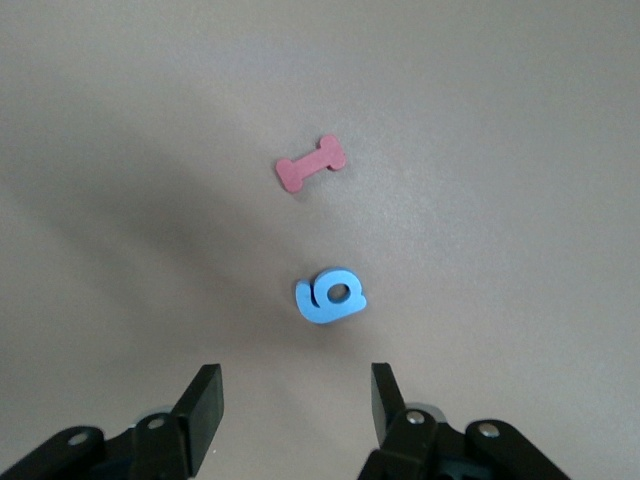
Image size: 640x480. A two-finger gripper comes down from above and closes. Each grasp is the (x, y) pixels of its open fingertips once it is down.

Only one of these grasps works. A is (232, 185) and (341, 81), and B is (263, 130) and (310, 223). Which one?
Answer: B

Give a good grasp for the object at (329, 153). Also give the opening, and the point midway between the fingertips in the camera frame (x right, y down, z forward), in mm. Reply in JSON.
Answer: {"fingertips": [[266, 113], [348, 215]], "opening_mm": 62, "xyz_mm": [-7, -36, 185]}

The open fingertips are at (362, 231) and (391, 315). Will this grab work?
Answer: No

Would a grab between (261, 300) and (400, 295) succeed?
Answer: Yes

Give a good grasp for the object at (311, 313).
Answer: [[312, 250], [345, 334]]

